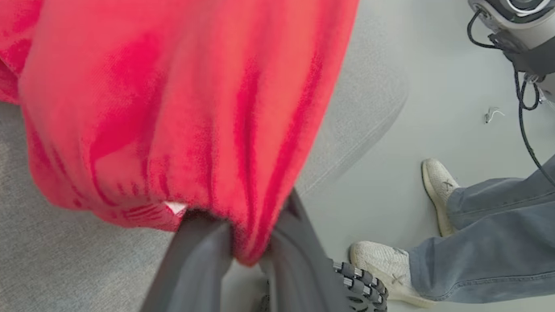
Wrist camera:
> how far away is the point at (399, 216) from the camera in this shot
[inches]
38.8 in
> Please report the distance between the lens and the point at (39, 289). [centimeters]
21.5 cm
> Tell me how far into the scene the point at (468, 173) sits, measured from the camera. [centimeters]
128.5 cm
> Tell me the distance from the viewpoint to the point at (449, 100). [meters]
1.405 m
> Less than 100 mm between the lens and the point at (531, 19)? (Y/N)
N
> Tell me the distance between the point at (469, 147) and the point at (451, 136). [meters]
0.095 m
